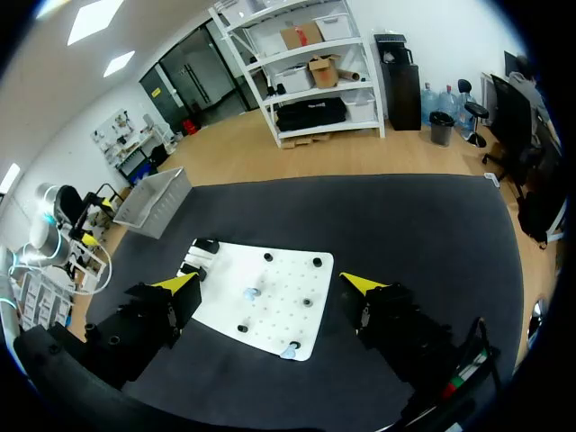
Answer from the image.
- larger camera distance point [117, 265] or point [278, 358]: Point [117, 265].
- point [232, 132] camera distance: 3.01 m.
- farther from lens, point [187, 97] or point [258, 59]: Point [187, 97].
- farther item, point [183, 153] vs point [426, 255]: Point [183, 153].
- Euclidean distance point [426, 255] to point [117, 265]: 0.85 m.
